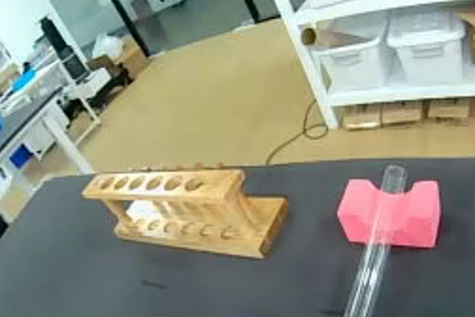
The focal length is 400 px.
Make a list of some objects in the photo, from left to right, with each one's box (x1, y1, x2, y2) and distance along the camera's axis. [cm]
- wooden test tube rack: [83, 168, 287, 259], 41.5 cm
- white plastic bin: [313, 15, 392, 91], 155.8 cm
- pink test tube holder: [337, 179, 441, 247], 30.3 cm
- white plastic bin: [386, 9, 466, 85], 136.2 cm

